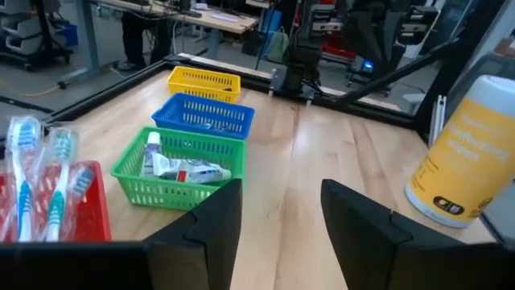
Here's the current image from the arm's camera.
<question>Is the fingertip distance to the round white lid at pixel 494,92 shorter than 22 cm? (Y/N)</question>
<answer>N</answer>
